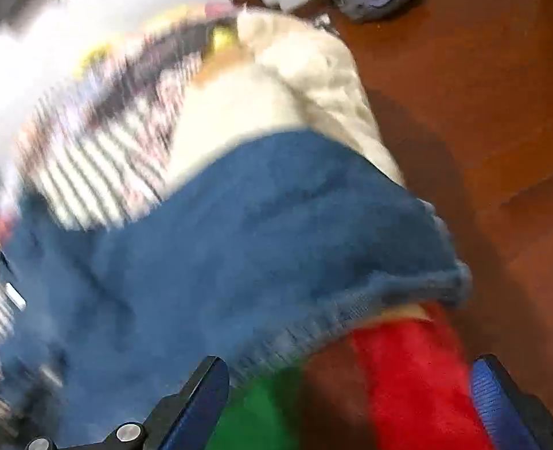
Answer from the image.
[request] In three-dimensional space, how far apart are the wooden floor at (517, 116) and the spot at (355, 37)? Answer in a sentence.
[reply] The distance separating the wooden floor at (517, 116) and the spot at (355, 37) is roughly 68.5 cm.
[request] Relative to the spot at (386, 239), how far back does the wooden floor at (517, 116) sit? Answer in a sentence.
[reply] Taking the spot at (386, 239) as the reference, the wooden floor at (517, 116) is farther away by 52.4 cm.
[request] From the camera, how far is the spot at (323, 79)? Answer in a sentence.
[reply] The range from the camera to the spot at (323, 79) is 39.6 cm.
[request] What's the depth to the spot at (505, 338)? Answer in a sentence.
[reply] The spot at (505, 338) has a depth from the camera of 51.7 cm.
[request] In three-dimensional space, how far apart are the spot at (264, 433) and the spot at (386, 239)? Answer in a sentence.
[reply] The estimated distance from the spot at (386, 239) to the spot at (264, 433) is 10.7 cm.
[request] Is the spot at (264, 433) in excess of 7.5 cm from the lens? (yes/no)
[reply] Yes
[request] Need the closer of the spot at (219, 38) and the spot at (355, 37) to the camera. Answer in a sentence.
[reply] In this photo, of the spot at (219, 38) and the spot at (355, 37), the one closer to the camera is the spot at (219, 38).
